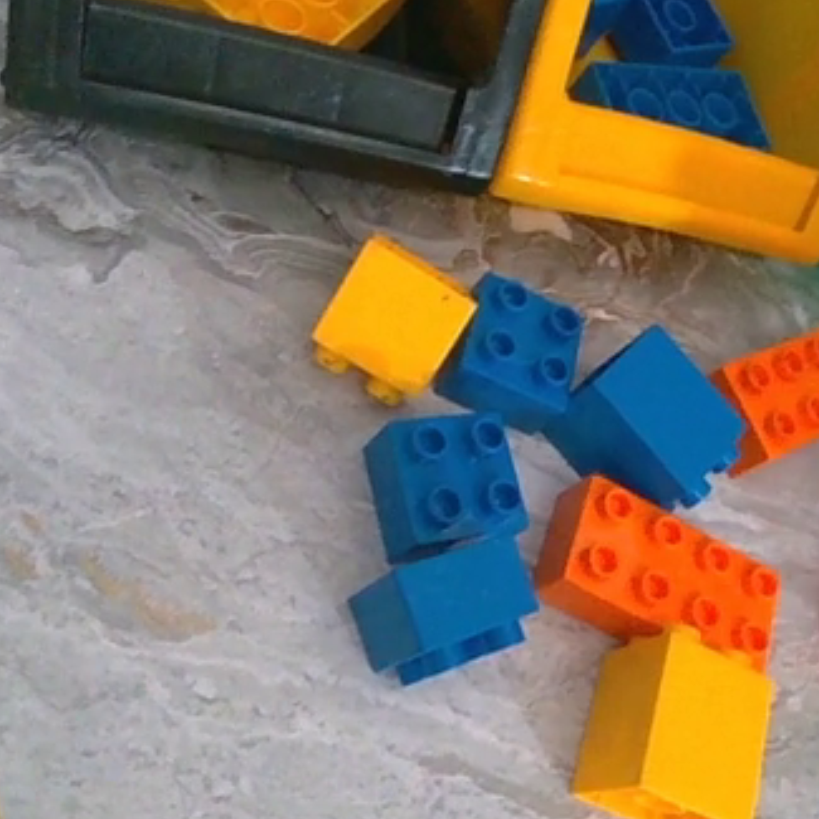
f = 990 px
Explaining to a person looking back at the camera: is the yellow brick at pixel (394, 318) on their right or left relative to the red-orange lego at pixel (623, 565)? right
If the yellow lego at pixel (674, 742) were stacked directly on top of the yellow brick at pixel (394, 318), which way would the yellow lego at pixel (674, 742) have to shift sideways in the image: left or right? left
